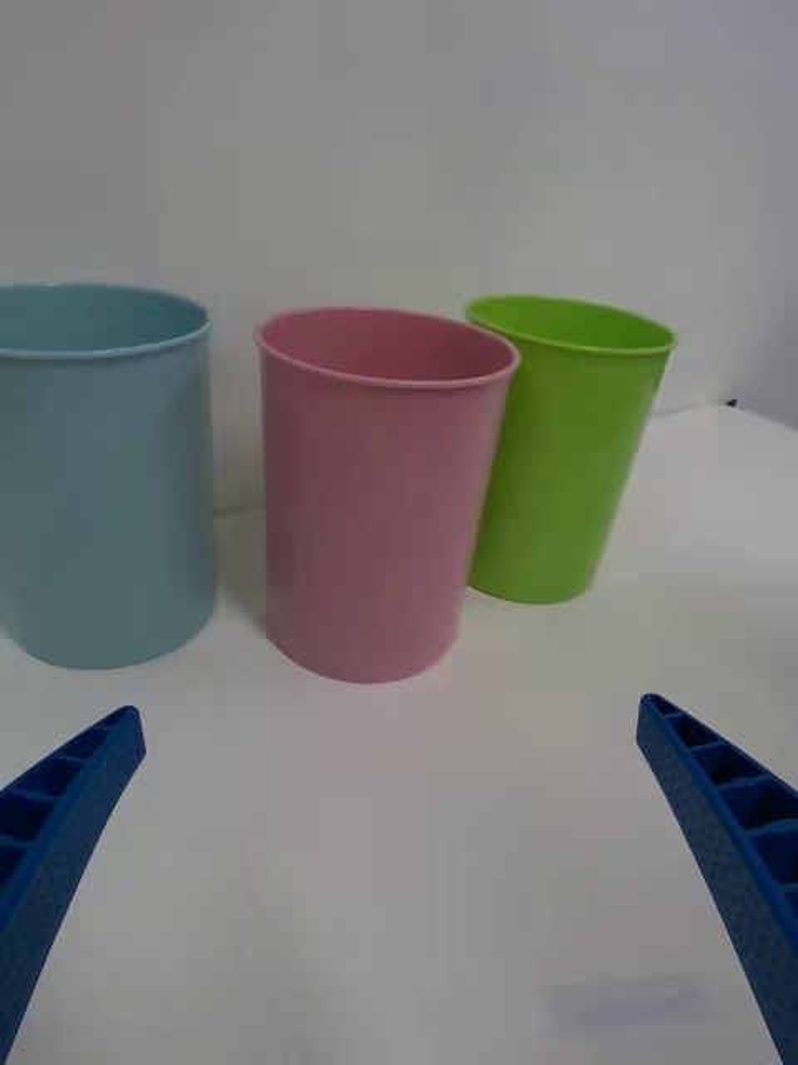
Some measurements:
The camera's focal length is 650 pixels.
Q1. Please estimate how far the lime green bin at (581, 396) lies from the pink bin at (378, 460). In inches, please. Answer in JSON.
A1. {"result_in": 7.0}

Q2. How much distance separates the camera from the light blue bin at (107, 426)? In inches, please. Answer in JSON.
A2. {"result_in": 14.2}

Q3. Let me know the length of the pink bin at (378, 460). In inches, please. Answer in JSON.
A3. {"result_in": 10.5}

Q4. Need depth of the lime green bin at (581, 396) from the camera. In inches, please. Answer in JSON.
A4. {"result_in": 18.1}

